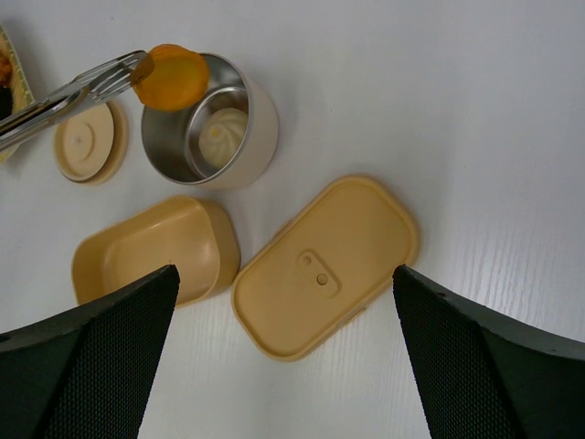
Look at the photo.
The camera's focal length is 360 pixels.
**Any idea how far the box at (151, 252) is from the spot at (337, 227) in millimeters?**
213 millimeters

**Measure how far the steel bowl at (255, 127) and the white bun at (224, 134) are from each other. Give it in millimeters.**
42 millimeters

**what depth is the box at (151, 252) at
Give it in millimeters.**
393 millimeters

